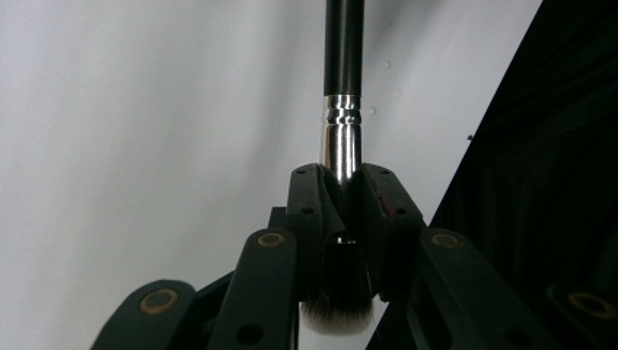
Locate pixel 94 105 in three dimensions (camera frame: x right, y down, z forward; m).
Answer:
(-0.096, -0.031, 0.140)

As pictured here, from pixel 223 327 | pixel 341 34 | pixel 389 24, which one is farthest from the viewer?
pixel 389 24

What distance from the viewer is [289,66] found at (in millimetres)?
146

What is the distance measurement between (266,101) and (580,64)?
7.71 inches

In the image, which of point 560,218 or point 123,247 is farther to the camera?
point 560,218

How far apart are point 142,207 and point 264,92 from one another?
81mm

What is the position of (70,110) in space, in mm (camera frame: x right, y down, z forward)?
(-106, -29, 139)

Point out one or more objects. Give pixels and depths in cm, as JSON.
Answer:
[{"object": "makeup brush", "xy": [343, 94], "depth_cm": 8.2}]

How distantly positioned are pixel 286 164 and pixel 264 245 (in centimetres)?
9.1

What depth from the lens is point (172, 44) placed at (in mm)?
138

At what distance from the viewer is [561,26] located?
17.9cm

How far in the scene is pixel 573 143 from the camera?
21.0 centimetres

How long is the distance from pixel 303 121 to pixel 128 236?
10.3 cm

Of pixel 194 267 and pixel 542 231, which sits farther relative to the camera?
pixel 542 231

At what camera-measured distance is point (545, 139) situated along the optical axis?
210 millimetres

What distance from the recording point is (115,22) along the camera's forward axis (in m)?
0.13

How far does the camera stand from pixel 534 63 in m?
0.19

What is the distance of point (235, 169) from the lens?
15.4 cm
